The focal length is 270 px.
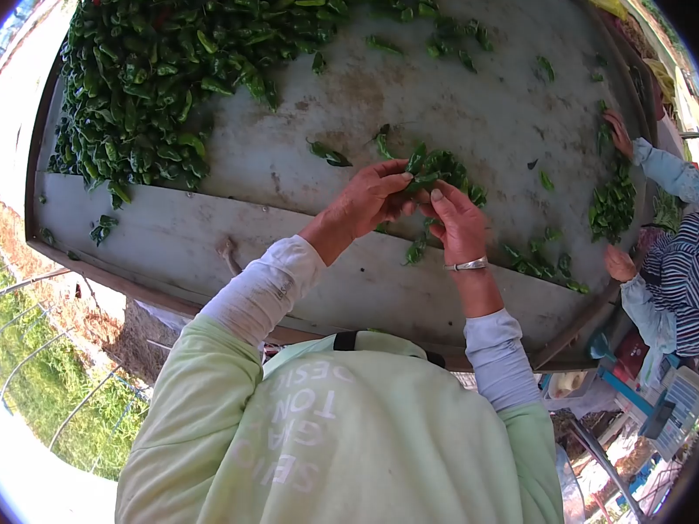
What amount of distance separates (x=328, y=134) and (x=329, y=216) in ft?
0.590

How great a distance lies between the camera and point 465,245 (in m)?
0.295

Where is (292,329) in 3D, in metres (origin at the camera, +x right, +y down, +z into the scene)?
(-0.105, 0.124, 0.474)

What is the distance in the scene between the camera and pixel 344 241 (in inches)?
12.74

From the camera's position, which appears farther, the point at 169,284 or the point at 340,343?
the point at 169,284

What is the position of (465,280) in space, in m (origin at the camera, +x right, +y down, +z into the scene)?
(0.143, 0.022, 0.307)

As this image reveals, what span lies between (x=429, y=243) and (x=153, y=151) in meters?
0.517

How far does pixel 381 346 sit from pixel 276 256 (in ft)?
0.642

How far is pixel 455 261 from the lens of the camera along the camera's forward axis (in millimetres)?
309

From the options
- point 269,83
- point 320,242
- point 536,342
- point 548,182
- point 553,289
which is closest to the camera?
point 320,242

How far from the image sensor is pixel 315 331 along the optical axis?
1.570 ft

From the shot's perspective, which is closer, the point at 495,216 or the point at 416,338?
the point at 495,216

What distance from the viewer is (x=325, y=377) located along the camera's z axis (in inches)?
9.13

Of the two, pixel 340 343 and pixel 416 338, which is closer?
pixel 340 343

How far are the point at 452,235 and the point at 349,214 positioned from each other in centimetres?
12.7

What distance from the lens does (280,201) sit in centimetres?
43.0

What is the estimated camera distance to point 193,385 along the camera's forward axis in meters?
0.188

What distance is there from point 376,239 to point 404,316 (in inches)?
6.26

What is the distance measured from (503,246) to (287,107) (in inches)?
18.63

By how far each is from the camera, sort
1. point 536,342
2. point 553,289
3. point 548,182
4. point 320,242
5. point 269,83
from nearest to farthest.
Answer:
1. point 320,242
2. point 269,83
3. point 548,182
4. point 553,289
5. point 536,342

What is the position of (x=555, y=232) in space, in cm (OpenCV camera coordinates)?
(45.1, -6.5, 45.5)

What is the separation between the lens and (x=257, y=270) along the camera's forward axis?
0.297 metres

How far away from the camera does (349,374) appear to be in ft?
0.796
